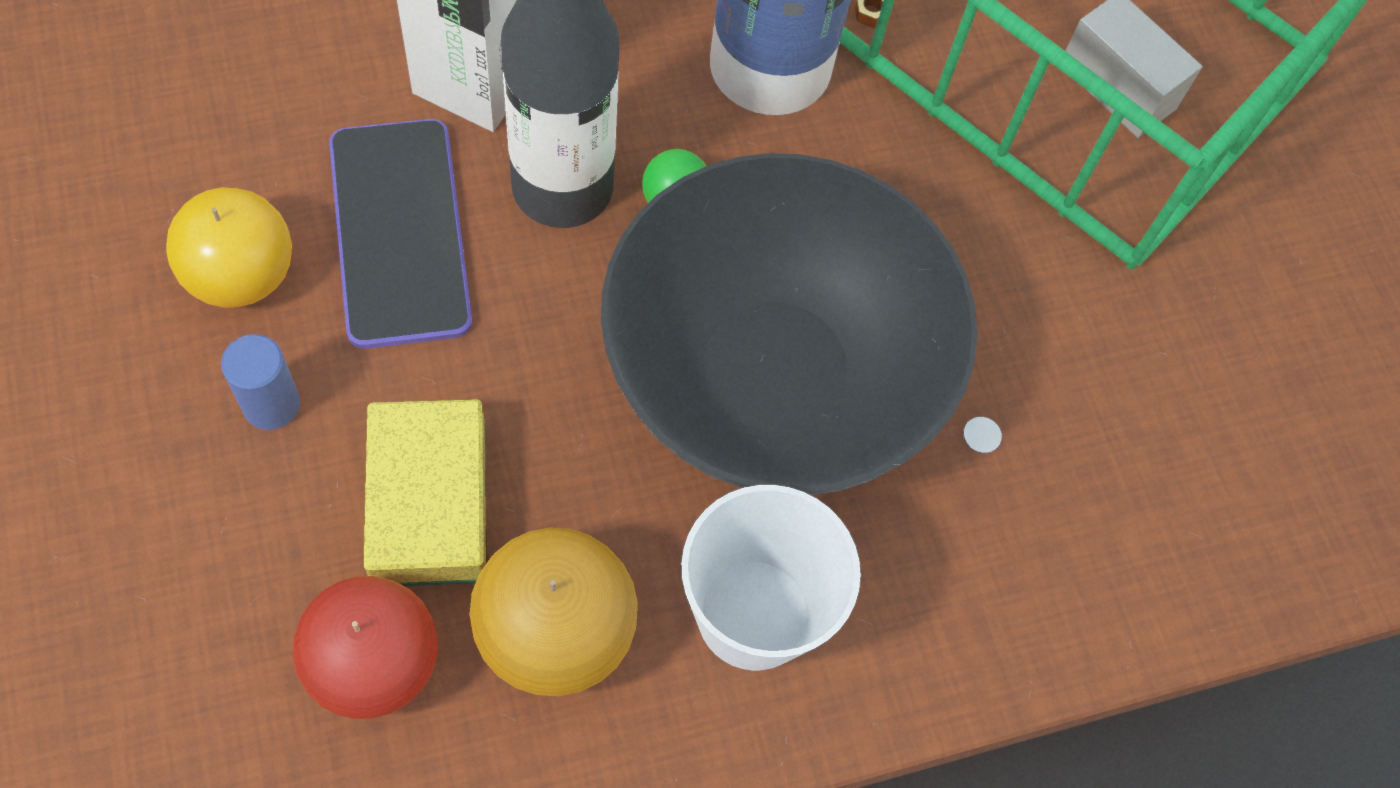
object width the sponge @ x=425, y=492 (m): 0.061
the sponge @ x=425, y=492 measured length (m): 0.096
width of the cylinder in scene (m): 0.030
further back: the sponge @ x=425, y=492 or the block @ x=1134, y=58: block
